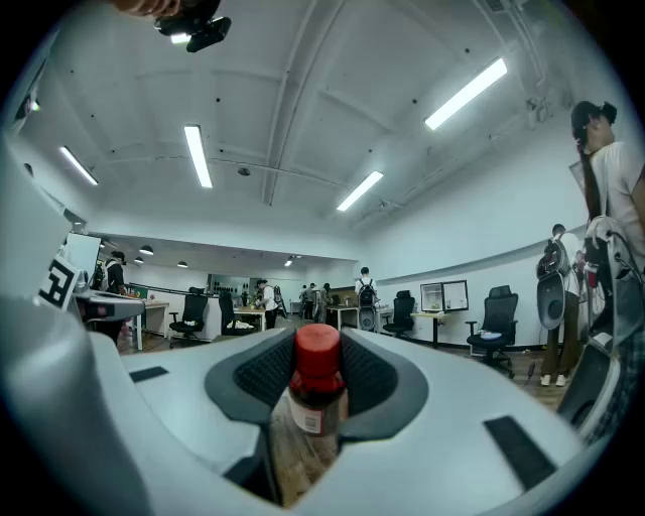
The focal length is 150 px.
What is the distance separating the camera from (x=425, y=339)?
251.6 centimetres

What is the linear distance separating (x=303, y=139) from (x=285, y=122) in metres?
0.406

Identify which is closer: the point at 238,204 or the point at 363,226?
the point at 238,204

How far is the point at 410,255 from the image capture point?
3.004 metres

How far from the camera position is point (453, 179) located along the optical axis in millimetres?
2110

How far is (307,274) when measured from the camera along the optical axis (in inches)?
246.29

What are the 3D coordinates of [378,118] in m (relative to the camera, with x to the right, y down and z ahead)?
(0.789, -1.878, 1.598)

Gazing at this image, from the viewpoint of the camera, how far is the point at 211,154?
2214mm

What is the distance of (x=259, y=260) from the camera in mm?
5689

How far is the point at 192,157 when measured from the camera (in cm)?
148.5

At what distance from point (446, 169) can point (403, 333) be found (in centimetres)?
328.7

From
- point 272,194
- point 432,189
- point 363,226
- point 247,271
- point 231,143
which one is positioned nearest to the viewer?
point 231,143

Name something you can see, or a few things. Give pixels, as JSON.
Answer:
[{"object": "small bottle", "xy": [317, 388]}]

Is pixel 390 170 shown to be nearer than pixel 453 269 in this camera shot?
No

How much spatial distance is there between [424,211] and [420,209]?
0.108 m

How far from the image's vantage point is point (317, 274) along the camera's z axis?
20.599 ft

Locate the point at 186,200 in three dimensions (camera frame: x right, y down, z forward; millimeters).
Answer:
(-3271, -1340, 2878)

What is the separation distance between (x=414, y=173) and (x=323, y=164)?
1.837 meters
